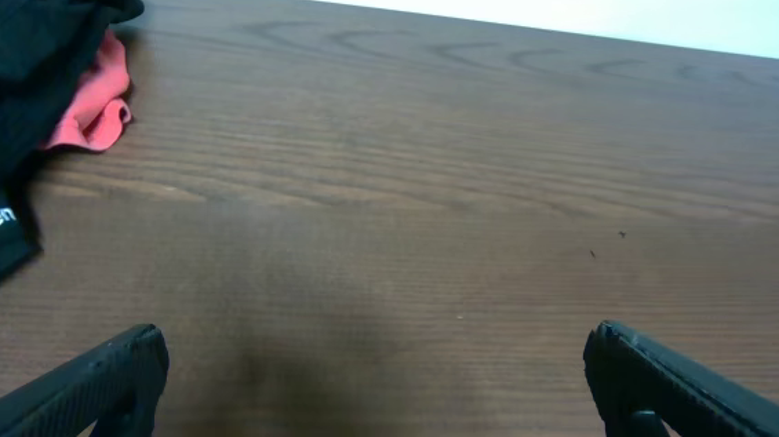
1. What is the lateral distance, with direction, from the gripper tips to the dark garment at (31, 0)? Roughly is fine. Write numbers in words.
left: two hundred six millimetres
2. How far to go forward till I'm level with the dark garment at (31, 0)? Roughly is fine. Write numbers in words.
two hundred fourteen millimetres
